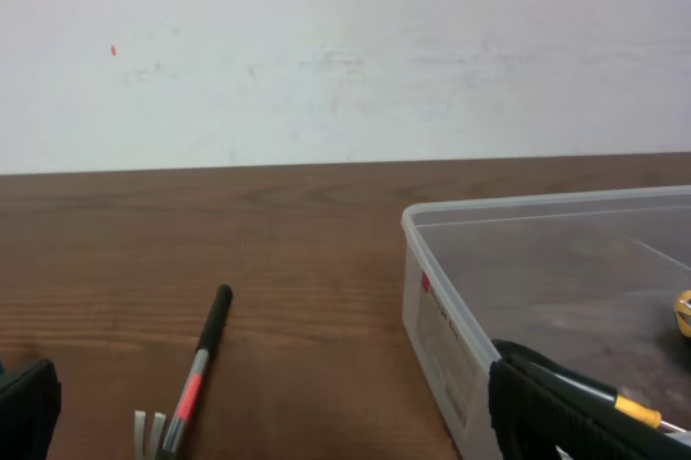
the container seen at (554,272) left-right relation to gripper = right
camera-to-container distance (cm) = 36
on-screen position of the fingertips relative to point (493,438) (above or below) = above
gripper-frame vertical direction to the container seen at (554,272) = down
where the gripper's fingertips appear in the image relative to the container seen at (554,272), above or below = below
